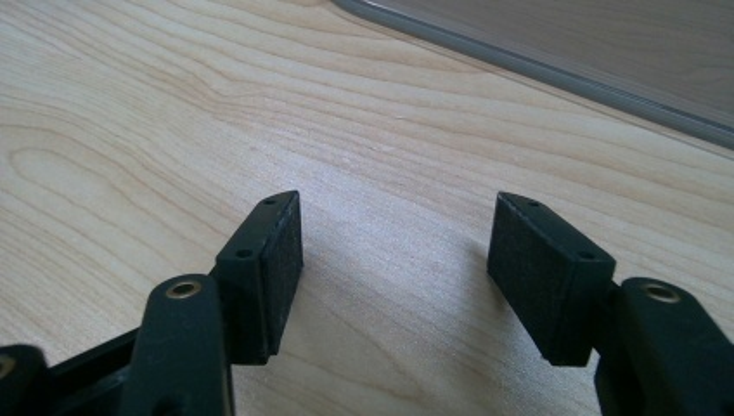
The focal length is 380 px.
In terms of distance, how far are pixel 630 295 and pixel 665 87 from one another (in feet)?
0.39

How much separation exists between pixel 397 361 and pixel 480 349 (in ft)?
0.07

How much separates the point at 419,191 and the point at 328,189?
2.9 cm

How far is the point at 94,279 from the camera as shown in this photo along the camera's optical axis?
0.345ft

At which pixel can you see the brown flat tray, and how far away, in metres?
[553,70], 0.144 metres

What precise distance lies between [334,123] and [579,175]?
8.4 cm

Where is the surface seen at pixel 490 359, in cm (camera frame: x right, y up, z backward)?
(3.2, -3.9, -9.5)

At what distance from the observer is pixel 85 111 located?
0.447 feet

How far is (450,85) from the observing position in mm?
143

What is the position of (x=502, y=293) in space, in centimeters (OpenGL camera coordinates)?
(3.6, -2.3, -9.9)

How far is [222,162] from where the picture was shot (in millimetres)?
125

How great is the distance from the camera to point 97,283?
0.344 feet

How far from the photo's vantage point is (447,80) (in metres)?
0.14

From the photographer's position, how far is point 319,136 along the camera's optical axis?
0.429ft

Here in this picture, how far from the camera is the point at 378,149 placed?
128mm

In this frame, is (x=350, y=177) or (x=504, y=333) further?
(x=350, y=177)

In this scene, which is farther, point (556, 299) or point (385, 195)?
point (385, 195)

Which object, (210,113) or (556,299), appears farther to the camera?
(210,113)
